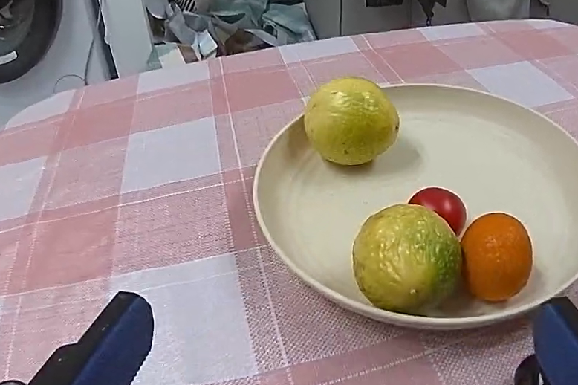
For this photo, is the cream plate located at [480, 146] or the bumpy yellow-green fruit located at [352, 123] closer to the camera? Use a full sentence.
In this photo, of the cream plate located at [480, 146] and the bumpy yellow-green fruit located at [352, 123], the one closer to the camera is the bumpy yellow-green fruit.

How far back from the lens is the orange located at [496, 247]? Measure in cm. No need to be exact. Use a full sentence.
From where the picture was taken, the orange located at [496, 247] is about 18 cm away.

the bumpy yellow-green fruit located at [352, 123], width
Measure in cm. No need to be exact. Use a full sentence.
To grasp the bumpy yellow-green fruit located at [352, 123], the gripper must open about 5 cm.

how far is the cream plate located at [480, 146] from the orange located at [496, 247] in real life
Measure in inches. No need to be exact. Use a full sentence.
Measured in 3D, the distance from the orange located at [496, 247] to the cream plate located at [480, 146] is 5 in.

